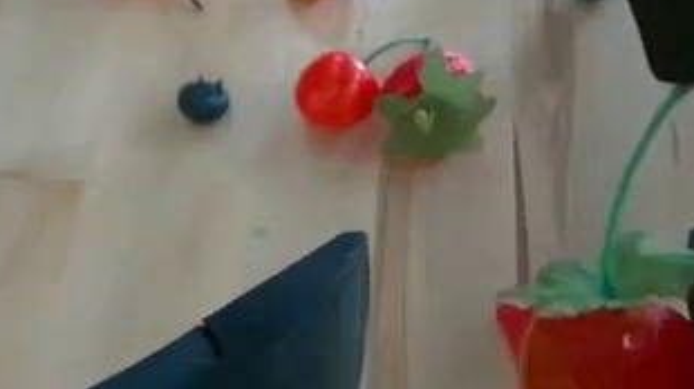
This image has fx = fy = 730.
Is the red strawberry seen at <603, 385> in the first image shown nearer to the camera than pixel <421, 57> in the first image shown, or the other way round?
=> the red strawberry seen at <603, 385> in the first image shown
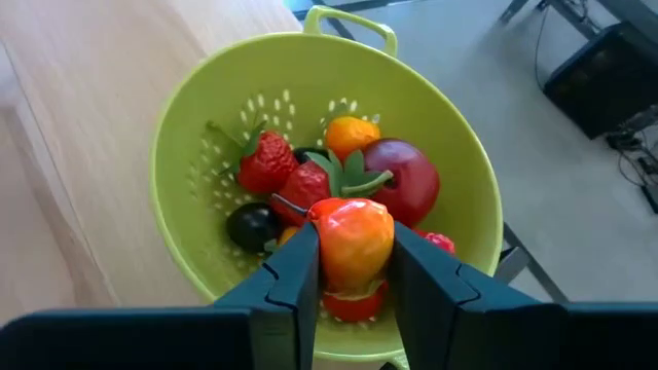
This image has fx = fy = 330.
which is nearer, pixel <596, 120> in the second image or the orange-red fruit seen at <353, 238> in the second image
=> the orange-red fruit seen at <353, 238> in the second image
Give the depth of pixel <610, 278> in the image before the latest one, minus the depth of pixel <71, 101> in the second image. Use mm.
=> -102 mm
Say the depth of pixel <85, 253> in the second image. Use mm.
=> 286 mm
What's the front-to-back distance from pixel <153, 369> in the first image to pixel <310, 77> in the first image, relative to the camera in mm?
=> 156 mm
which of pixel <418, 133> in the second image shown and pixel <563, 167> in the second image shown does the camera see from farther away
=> pixel <563, 167> in the second image shown
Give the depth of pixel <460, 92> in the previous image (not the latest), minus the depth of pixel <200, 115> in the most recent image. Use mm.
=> 60 mm
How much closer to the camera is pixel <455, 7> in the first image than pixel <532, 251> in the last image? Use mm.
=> 1376 mm
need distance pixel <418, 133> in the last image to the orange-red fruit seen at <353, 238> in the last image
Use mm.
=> 115 mm
